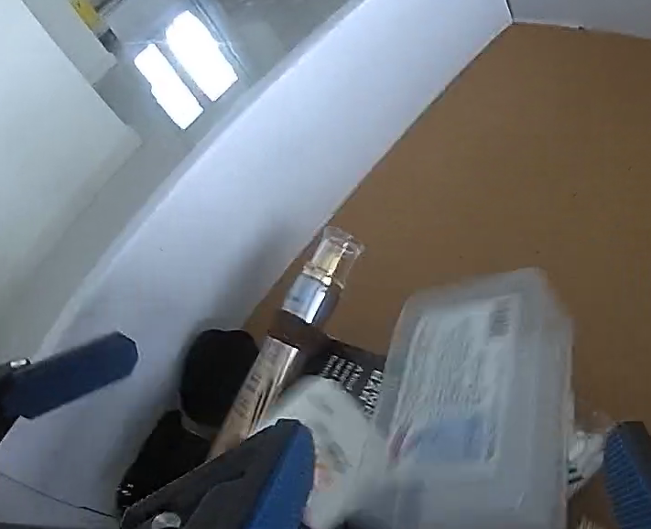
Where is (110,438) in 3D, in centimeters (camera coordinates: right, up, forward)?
(-14.5, -11.0, 33.9)

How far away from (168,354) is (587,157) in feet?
0.933

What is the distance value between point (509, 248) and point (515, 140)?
0.281 ft

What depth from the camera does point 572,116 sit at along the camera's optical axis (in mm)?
321

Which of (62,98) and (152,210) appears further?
(62,98)

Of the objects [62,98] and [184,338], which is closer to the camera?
[184,338]

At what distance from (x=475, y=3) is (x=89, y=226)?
71.66 inches

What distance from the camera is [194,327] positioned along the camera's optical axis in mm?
359

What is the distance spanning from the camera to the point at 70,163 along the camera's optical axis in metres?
1.856

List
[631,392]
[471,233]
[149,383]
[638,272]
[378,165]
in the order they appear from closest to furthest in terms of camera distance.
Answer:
[631,392] < [638,272] < [471,233] < [149,383] < [378,165]

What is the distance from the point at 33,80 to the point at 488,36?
5.693 feet

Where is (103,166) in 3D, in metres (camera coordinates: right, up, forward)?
(-0.831, 0.356, 1.945)

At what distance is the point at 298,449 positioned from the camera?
0.103 m

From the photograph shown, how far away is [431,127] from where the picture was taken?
1.260 ft

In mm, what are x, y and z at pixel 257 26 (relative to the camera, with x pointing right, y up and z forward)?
(-340, 1046, 2355)

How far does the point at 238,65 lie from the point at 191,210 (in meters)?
2.038

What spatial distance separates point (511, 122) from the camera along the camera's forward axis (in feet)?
1.138

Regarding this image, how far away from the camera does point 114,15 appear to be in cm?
359.8

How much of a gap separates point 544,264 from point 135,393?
0.855ft

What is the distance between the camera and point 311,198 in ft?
1.259

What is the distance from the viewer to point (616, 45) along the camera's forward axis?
342mm

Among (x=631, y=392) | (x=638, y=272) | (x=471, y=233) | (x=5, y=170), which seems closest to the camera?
(x=631, y=392)

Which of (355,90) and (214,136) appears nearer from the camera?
(214,136)
